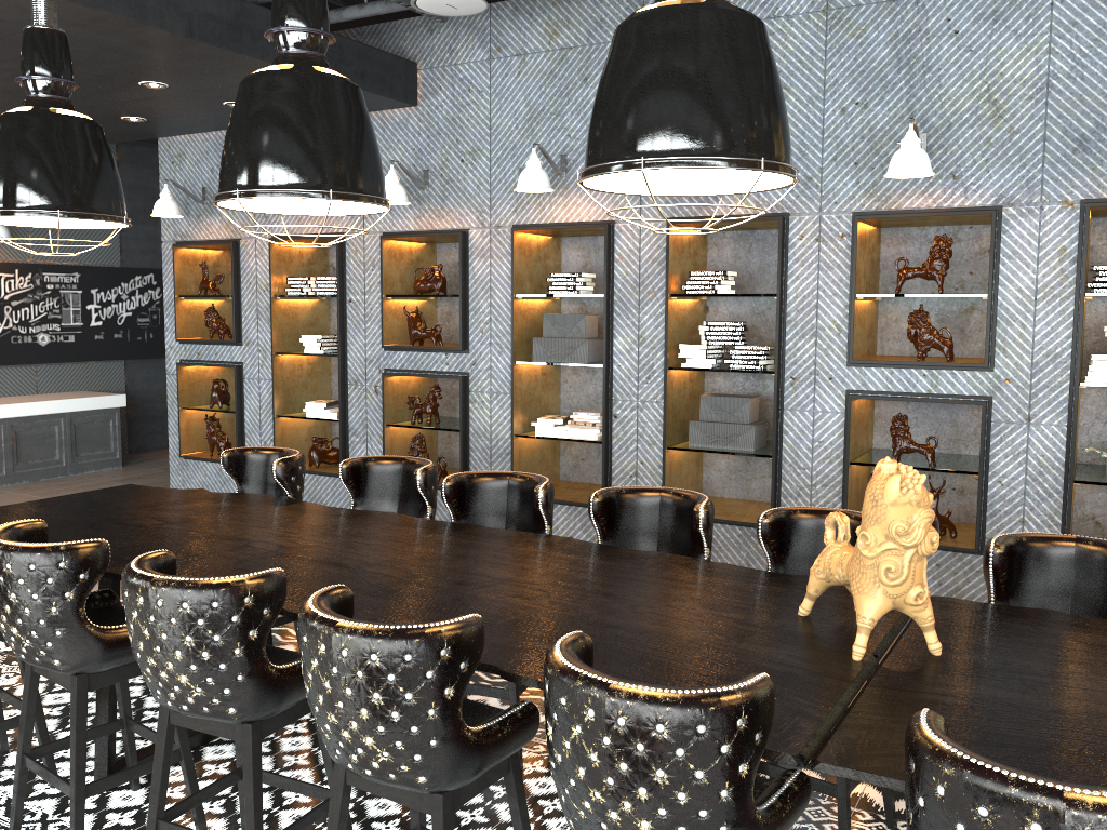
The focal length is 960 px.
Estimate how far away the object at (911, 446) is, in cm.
524.9
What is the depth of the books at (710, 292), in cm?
587.7
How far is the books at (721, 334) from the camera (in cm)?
587.8
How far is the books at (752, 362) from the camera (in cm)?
578.3
